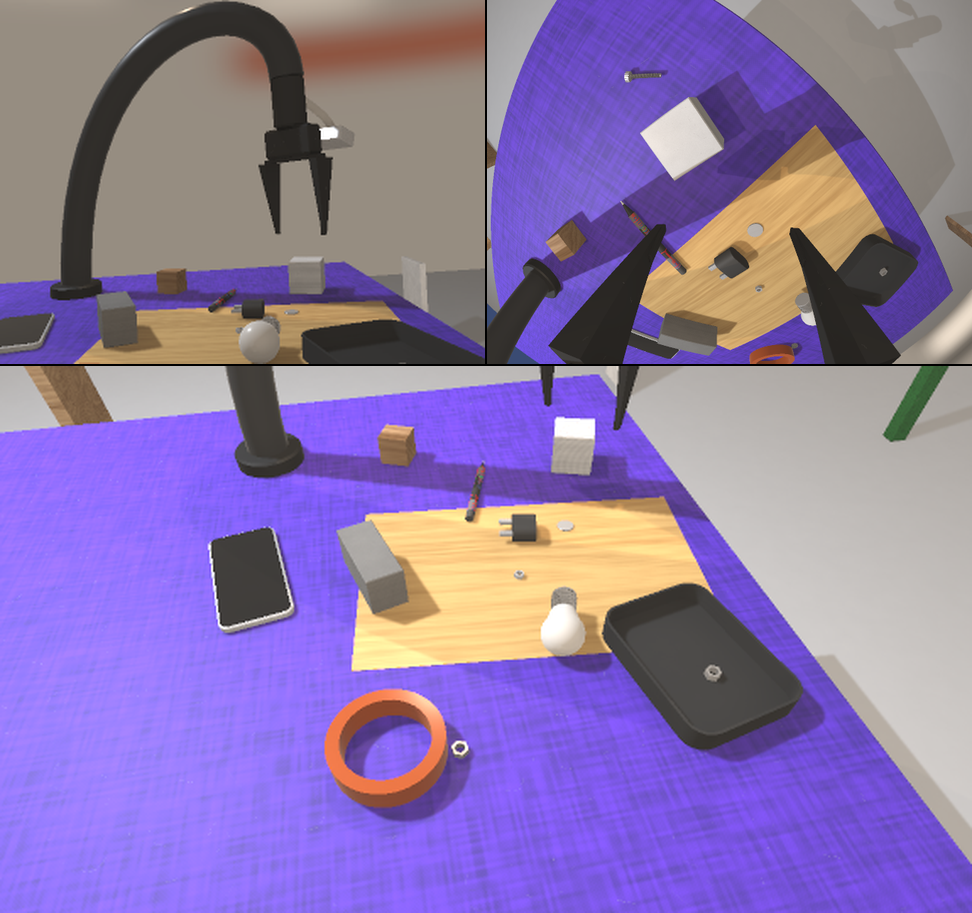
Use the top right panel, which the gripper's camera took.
Which sits closer to the camera, the pen located at (x=662, y=248) or the block located at (x=683, y=137), in this frame? the block
How much distance separates the camera from the bulb located at (x=805, y=309)? 29.6 centimetres
whats closer to the camera the spot at pixel (x=647, y=8) or the charger located at (x=729, y=263) the spot at pixel (x=647, y=8)
Guess how far the spot at pixel (x=916, y=198) is from the lens. 123.8 centimetres
From the camera's point of view, which is nearer: the bolt located at (x=631, y=75) or the coin located at (x=754, y=230)? the bolt
Estimate the distance between the camera and the nut located at (x=758, y=289). 31.7 centimetres
What's the camera depth reading for the spot at pixel (x=586, y=97)? 21.5 centimetres
Please tell me the depth of the spot at pixel (x=621, y=259) as seen from the camera. 29.5 centimetres
